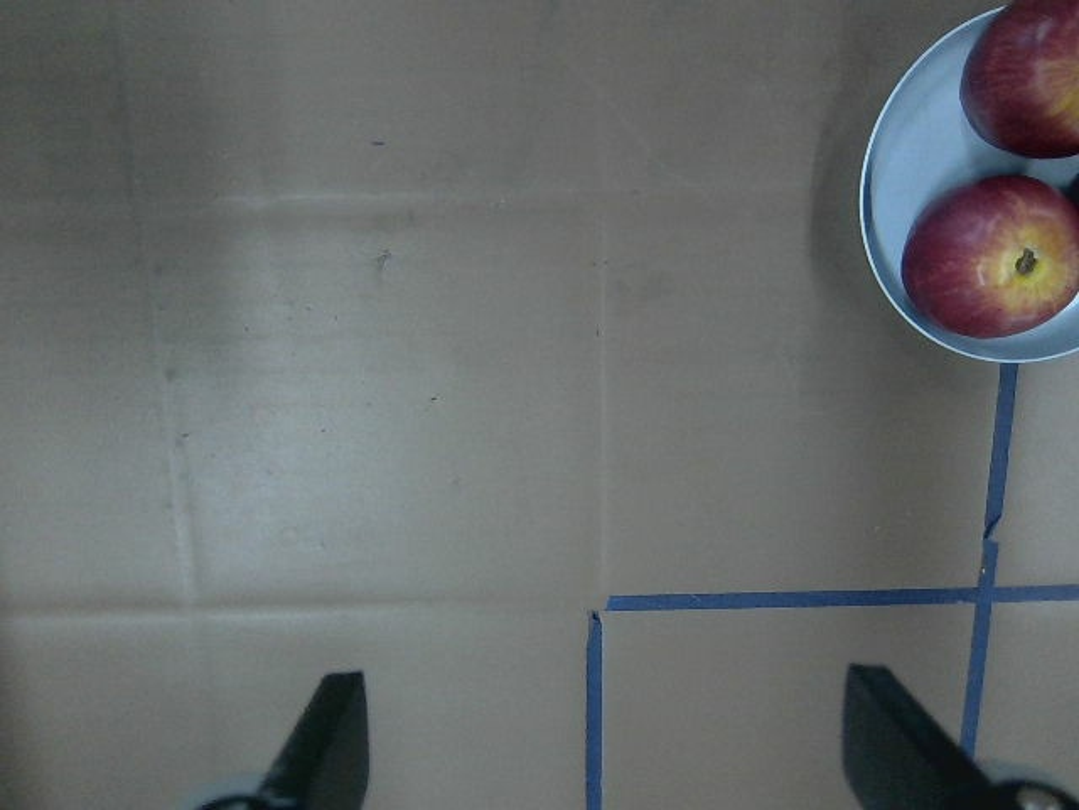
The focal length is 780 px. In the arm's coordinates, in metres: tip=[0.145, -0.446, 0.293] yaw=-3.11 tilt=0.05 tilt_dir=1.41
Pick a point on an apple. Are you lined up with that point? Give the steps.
Apple: pixel (990, 252)
Where the gripper would land: (571, 432)
Offset right in the picture ≈ 0.195 m
Offset up in the picture ≈ 0.097 m
Picture right, in the arm's axes = (cos(yaw), sin(yaw)) = (cos(-3.11), sin(-3.11)) = (-1.000, -0.032)
Picture up, in the arm's axes = (-sin(yaw), cos(yaw)) = (0.032, -1.000)
Move = offset right * picture right + offset up * picture up = 0.195 * (-1.000, -0.032) + 0.097 * (0.032, -1.000) = (-0.192, -0.103) m
Target = tip + move = (0.145, -0.446) + (-0.192, -0.103) = (-0.047, -0.549) m
Length of the move = sqrt((-0.192)^2 + (-0.103)^2) = 0.218 m
Lined up (within 0.02 m)? 0.218 >= 0.02, so no
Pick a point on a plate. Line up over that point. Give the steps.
Plate: pixel (923, 152)
Where the gripper would land: (571, 432)
Offset right in the picture ≈ 0.188 m
Offset up in the picture ≈ 0.152 m
Picture right, in the arm's axes = (cos(yaw), sin(yaw)) = (cos(-3.11), sin(-3.11)) = (-1.000, -0.032)
Picture up, in the arm's axes = (-sin(yaw), cos(yaw)) = (0.032, -1.000)
Move = offset right * picture right + offset up * picture up = 0.188 * (-1.000, -0.032) + 0.152 * (0.032, -1.000) = (-0.183, -0.158) m
Target = tip + move = (0.145, -0.446) + (-0.183, -0.158) = (-0.038, -0.604) m
Length of the move = sqrt((-0.183)^2 + (-0.158)^2) = 0.242 m
Already lined up (within 0.02 m)? 0.242 >= 0.02, so no
